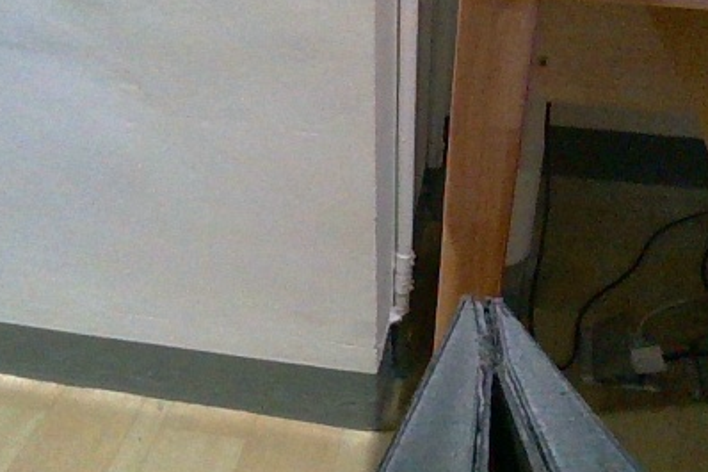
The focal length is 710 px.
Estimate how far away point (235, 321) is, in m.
0.915
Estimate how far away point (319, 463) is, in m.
0.965
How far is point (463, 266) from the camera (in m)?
0.427
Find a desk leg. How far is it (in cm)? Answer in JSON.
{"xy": [495, 22], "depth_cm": 34.5}
